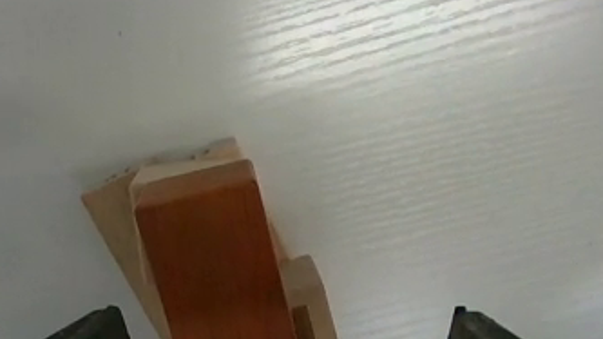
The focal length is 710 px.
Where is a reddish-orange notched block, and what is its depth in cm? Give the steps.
Position in the image: (203, 223)
Edges: (163, 307), (279, 277)
Size in pixels = sqrt((279 - 163)^2 + (307 - 277)^2) = 120 px
Actual size: about 2.9 cm
Distance = focal length * actual size / size in pixels = 710 * 2.9 / 120 = 17.2 cm
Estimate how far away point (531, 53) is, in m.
0.24
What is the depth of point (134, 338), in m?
0.25
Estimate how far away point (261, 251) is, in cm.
17.5
